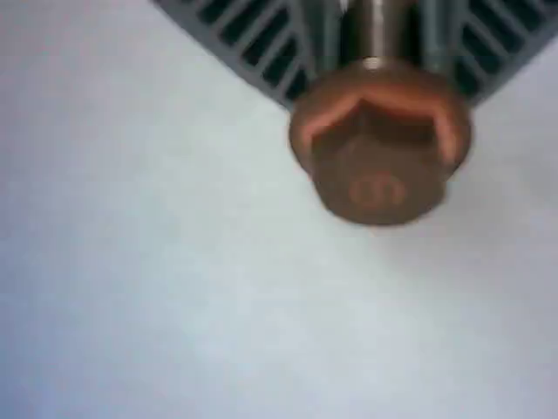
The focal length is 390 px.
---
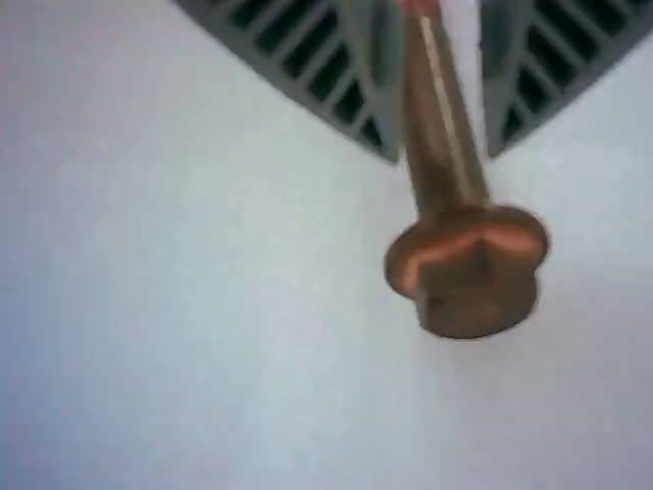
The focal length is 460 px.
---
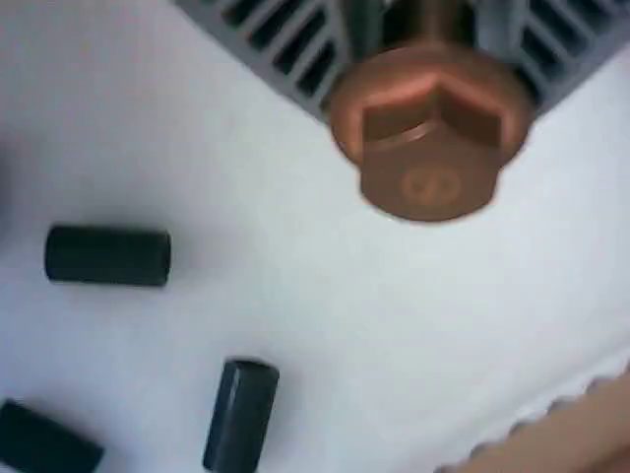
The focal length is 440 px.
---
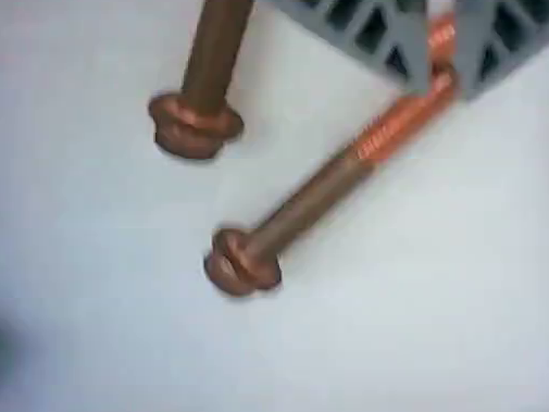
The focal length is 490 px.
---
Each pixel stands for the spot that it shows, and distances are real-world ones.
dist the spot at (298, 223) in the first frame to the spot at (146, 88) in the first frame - 7.0 cm.
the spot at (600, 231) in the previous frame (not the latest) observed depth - 28.9 cm.
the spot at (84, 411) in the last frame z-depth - 19.6 cm.
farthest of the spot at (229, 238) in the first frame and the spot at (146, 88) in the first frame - The spot at (229, 238) in the first frame.
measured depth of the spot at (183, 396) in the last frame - 19.8 cm.
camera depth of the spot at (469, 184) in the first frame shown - 14.2 cm.
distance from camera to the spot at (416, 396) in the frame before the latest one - 28.5 cm.
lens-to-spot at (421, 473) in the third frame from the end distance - 20.0 cm.
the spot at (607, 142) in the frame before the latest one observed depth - 29.6 cm.
